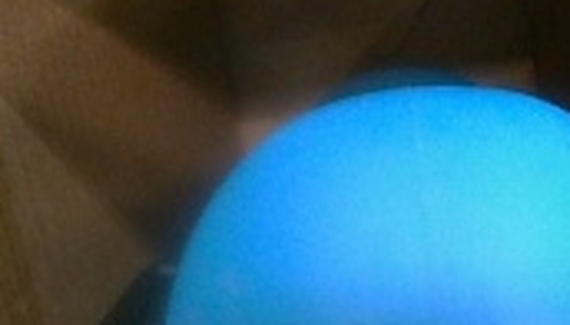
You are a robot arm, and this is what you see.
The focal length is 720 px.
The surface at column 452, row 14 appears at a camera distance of 234 millimetres.
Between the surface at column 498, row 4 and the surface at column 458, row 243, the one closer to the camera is the surface at column 458, row 243.
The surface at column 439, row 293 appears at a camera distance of 66 millimetres.
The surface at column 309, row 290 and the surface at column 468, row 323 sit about 16 millimetres from each other.
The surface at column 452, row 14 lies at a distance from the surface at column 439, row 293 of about 183 millimetres.
